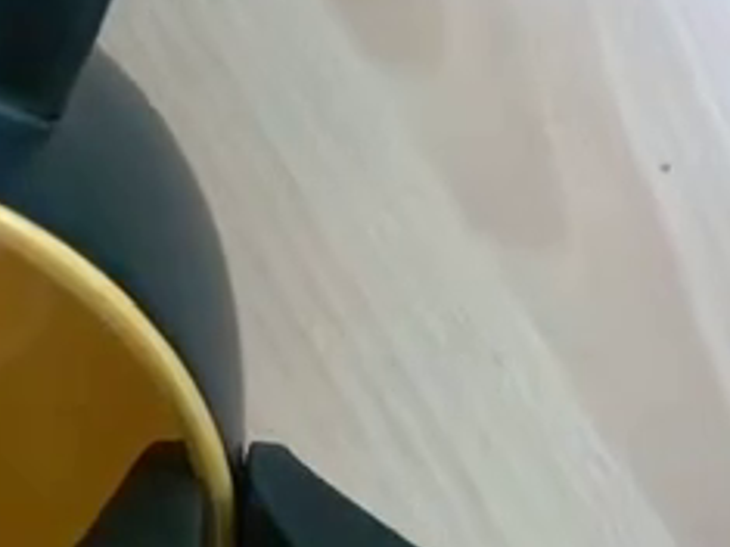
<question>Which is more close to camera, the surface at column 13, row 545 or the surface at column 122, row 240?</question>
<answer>surface at column 122, row 240</answer>
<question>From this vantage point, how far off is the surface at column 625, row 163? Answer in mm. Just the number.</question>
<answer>241</answer>
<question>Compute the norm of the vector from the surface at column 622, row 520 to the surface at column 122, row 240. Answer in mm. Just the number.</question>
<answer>176</answer>
